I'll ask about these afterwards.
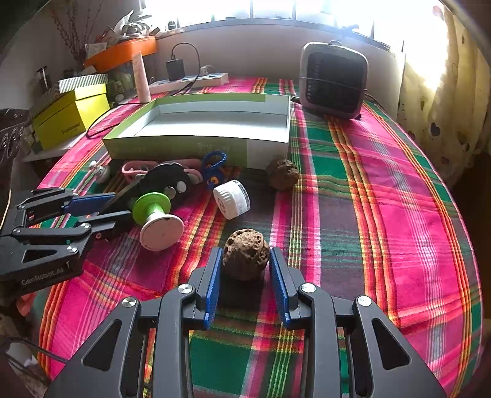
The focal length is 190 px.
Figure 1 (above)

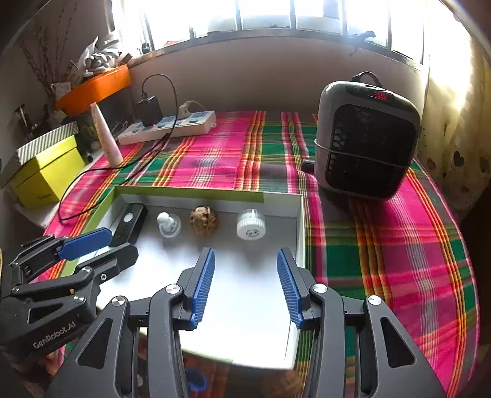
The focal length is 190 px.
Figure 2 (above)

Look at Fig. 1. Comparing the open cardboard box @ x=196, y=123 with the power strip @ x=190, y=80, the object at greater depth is the power strip.
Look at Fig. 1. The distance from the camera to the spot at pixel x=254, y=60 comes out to 19.7in.
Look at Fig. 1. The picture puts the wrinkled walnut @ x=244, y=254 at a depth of 4.0in.
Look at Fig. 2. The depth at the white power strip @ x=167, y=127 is 14.0in.
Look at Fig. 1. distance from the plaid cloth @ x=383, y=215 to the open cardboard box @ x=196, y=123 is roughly 10.8in
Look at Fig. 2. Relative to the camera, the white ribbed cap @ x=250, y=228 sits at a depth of 6.5in.
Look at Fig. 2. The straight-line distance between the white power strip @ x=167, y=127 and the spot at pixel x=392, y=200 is 16.8in.
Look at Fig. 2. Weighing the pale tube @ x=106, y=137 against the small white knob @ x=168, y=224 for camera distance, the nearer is the small white knob.
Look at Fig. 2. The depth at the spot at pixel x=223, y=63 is 15.7in.
